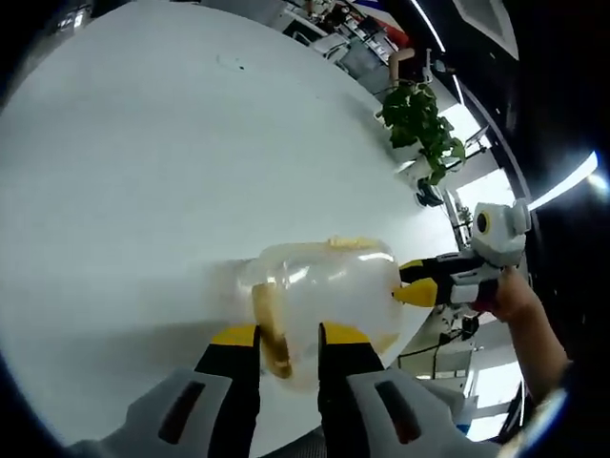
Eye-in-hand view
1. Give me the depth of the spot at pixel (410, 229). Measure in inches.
Estimated at 18.8 inches.
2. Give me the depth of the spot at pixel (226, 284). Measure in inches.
Estimated at 6.5 inches.
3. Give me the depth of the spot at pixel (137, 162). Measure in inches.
Estimated at 5.6 inches.
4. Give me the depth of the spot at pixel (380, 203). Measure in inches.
Estimated at 15.9 inches.
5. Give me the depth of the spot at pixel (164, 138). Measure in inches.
Estimated at 6.5 inches.
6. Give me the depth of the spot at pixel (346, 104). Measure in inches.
Estimated at 20.3 inches.
